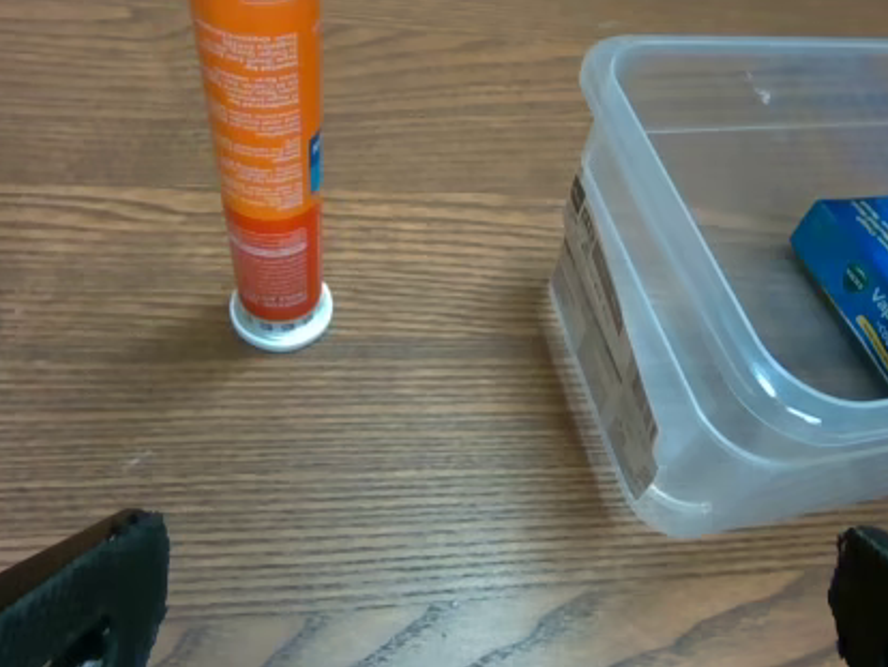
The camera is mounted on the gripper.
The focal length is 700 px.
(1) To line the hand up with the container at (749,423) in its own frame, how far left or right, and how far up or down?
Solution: right: 5.8 cm, then down: 2.1 cm
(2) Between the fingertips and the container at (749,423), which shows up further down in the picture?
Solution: the fingertips
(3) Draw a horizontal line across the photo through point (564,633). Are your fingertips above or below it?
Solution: above
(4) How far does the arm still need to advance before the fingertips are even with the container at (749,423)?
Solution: 5.9 cm
